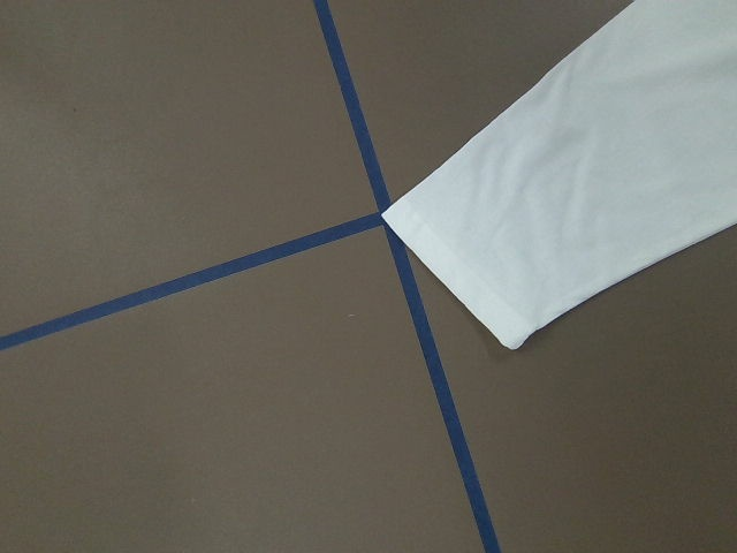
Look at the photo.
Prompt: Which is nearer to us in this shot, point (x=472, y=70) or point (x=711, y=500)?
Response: Point (x=711, y=500)

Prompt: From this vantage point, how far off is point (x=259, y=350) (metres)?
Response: 0.38 metres

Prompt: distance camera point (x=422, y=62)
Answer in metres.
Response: 0.41 metres

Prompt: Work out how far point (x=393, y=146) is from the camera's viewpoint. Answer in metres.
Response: 0.40 metres

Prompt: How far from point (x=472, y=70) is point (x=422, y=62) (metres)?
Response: 0.04 metres

